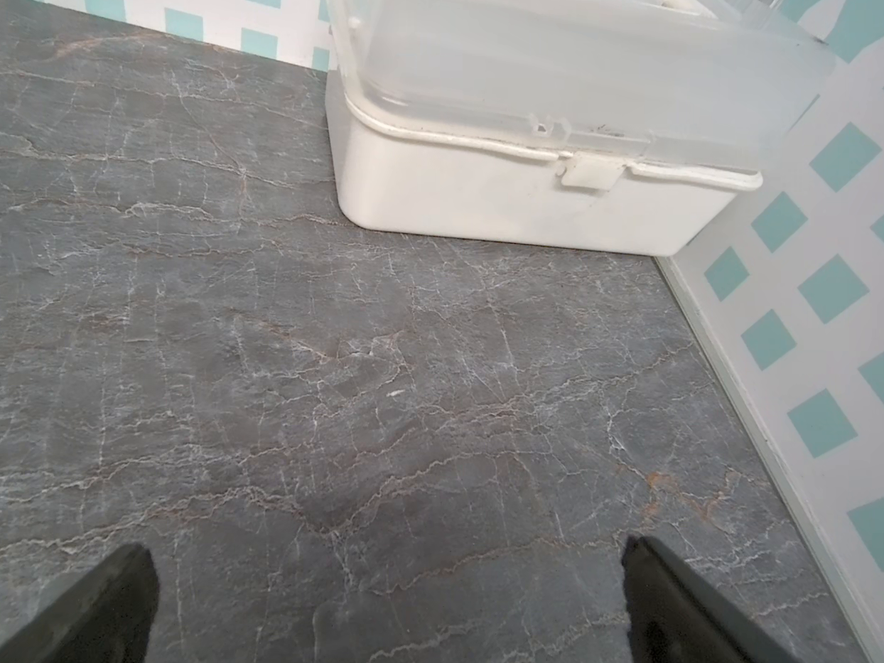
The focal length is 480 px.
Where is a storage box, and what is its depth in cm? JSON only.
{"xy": [567, 93], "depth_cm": 23.8}
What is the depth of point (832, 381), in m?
0.280
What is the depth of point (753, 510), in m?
0.233
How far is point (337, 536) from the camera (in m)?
0.175
